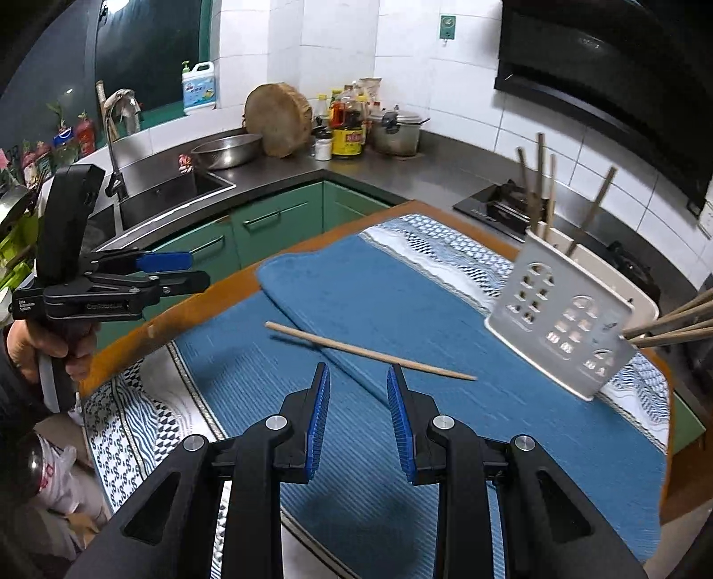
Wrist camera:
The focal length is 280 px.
Prompt: Tell me the distance between the surface at [342, 99] and the surface at [190, 211].
a: 66.9 cm
b: 45.4 cm
Response: a

Prompt: How do the surface at [501, 179] and the surface at [344, 295] compare, which is closer to the camera?
a: the surface at [501, 179]
b: the surface at [344, 295]
Response: b

Prompt: Give the depth of the surface at [254, 121] relative to the camera.
a: 49.6 cm
b: 87.8 cm
c: 28.0 cm
Response: b

Prompt: I want to know how far the surface at [150, 441] is from the camera.
a: 19.6 cm
b: 39.0 cm
Response: a

Prompt: Find the distance between the surface at [190, 211] and the camera.
a: 17.5 cm
b: 59.0 cm
c: 32.1 cm
Response: b

Prompt: How far does the surface at [188, 324] sit from the surface at [254, 121]?
a: 324.2 cm
b: 216.6 cm
c: 144.7 cm
d: 96.7 cm
Response: d

